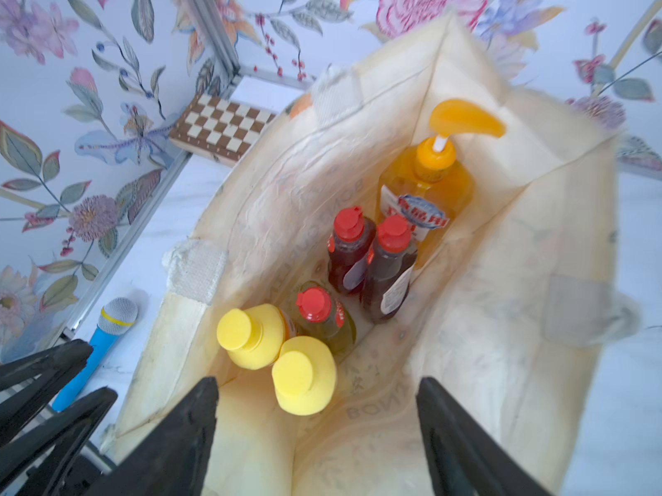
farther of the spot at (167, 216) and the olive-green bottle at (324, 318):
the spot at (167, 216)
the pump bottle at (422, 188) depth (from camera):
277 millimeters
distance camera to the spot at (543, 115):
202 millimeters
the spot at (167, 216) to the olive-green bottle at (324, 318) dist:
434 millimeters
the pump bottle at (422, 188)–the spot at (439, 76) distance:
91 millimeters
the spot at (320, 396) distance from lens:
208 millimeters
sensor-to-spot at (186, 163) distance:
586 millimeters
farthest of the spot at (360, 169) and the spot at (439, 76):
the spot at (360, 169)
